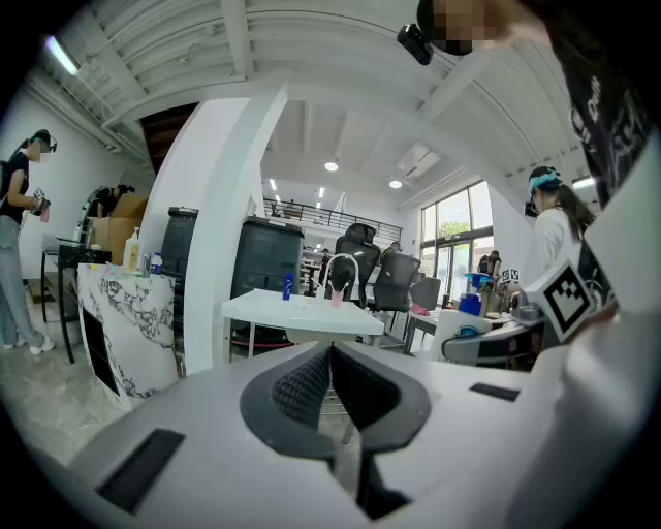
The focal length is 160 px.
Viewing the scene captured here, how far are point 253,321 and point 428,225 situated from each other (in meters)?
7.348

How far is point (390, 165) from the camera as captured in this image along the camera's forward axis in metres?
5.269

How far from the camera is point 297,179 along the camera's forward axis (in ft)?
19.300

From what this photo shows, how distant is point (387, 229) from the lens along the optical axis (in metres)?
7.035

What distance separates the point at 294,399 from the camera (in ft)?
0.203

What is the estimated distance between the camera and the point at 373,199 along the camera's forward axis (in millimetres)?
6745

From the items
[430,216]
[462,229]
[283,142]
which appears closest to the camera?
[462,229]

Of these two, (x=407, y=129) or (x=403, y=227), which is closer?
(x=407, y=129)

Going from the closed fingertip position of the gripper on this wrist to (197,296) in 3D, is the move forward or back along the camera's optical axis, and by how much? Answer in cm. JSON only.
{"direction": "forward", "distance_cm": 64.3}

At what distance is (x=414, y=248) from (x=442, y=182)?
9.612 feet

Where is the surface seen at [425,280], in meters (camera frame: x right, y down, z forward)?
(1.118, 0.189, 1.671)

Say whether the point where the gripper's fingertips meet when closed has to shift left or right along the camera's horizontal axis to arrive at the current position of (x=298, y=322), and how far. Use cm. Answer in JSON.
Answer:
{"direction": "left", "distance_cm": 13.5}

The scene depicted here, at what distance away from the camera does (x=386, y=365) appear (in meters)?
0.066

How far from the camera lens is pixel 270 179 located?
5.738 m

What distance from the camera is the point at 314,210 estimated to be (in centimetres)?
669.6

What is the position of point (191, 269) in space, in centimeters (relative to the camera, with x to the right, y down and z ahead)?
(-82.7, 2.7, 75.1)

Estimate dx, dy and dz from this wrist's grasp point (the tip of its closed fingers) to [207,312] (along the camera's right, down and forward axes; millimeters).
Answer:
(-736, 231, 651)

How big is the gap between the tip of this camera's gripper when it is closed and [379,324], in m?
0.635

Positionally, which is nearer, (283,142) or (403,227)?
(283,142)

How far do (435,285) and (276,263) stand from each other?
1.797 metres

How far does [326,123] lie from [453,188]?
16.299 feet

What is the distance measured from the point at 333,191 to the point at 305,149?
2115 millimetres

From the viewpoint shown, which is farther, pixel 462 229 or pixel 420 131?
pixel 462 229

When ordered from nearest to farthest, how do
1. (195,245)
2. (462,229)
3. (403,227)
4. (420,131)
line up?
(195,245) < (420,131) < (462,229) < (403,227)

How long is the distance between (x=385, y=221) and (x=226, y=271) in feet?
23.593

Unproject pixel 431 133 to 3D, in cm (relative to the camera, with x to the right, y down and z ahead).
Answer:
(308.7, -401.0, 342.7)

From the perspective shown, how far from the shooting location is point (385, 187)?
21.735 feet
